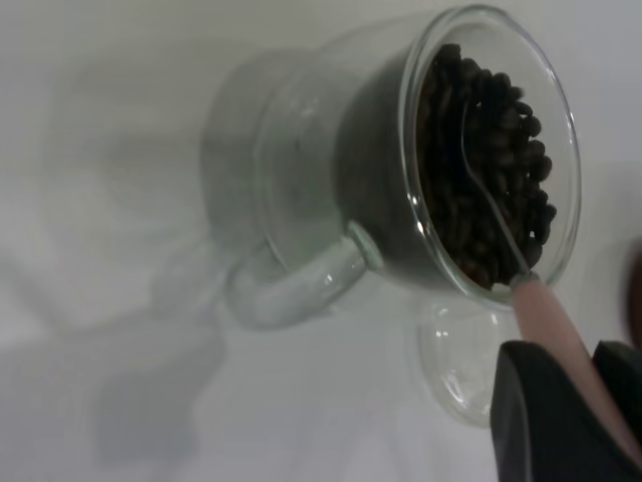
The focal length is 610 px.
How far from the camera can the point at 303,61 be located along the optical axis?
9.39 inches

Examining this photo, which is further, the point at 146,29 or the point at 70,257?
the point at 146,29

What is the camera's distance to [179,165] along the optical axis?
0.201 meters

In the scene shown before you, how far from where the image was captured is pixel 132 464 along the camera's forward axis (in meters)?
0.185

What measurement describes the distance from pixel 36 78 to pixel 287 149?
85 millimetres

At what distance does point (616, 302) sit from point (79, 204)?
0.334 metres

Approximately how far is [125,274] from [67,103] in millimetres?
52

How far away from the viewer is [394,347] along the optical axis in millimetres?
260

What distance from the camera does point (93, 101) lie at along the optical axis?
0.184 meters

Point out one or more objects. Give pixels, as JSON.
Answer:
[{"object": "beans", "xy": [480, 171]}]

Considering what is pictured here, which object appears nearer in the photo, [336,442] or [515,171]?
[515,171]

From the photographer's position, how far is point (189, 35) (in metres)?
0.207

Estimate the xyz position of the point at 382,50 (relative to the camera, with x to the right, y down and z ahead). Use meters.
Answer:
(0.024, -0.086, 0.267)

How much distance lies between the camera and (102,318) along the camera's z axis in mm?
181

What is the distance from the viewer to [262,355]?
0.217 m

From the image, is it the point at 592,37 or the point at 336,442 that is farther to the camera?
the point at 592,37

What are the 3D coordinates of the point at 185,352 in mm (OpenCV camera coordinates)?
(-46, 34, 198)

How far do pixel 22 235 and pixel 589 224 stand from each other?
12.58 inches
